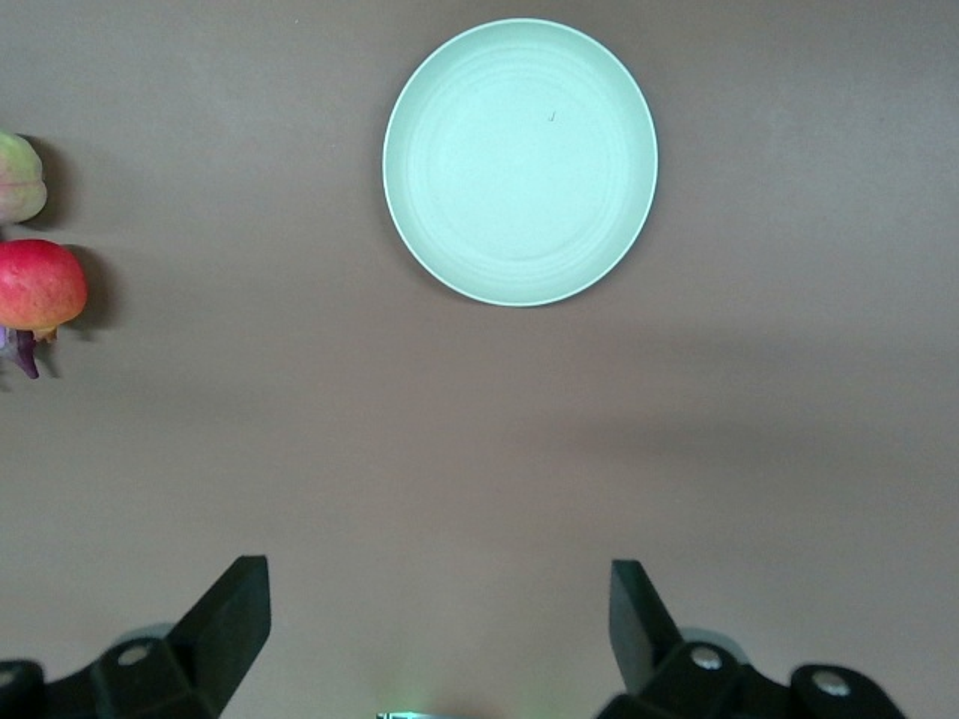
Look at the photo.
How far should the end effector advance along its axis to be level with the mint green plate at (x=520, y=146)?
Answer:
13.8 inches
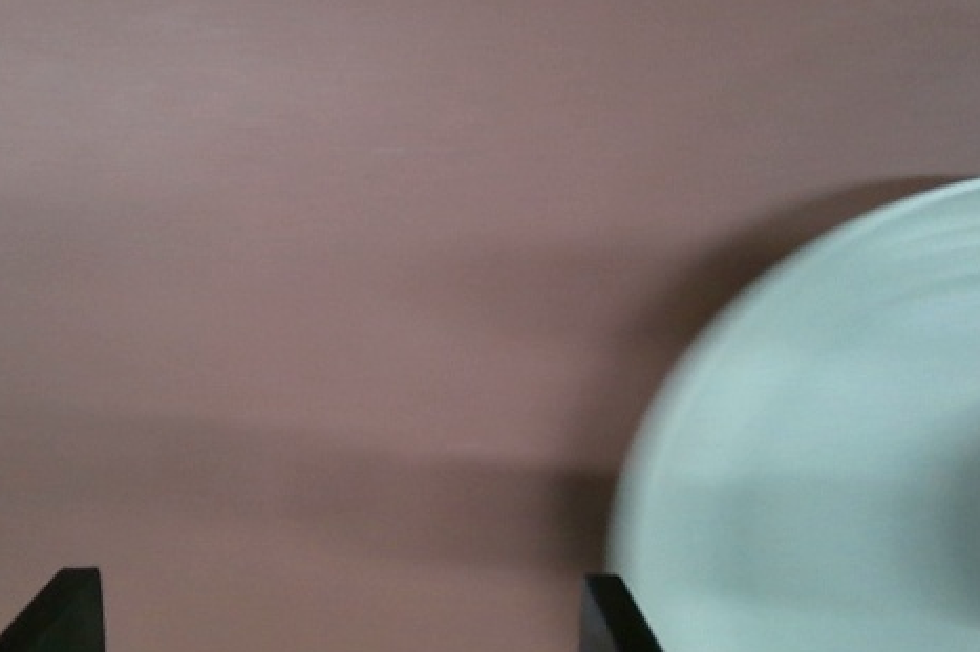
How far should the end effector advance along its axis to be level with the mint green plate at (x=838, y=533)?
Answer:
3.3 inches
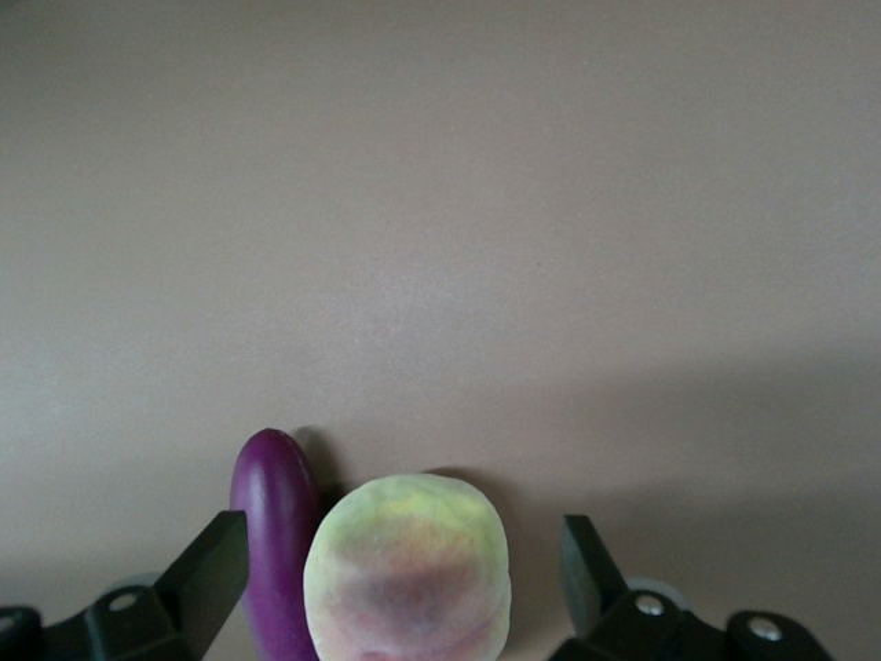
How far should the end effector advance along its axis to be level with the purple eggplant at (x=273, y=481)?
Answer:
1.9 inches
